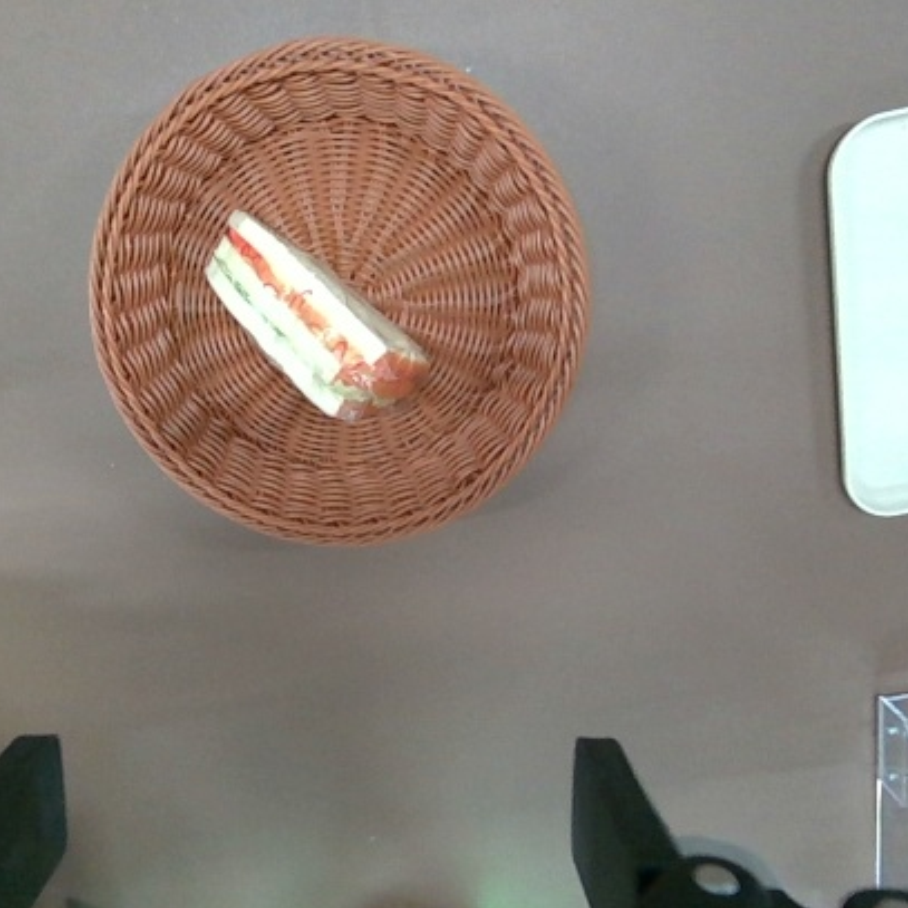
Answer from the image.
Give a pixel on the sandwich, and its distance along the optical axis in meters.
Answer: (315,324), 0.460 metres
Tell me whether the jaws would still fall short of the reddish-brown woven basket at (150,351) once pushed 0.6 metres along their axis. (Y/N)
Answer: N
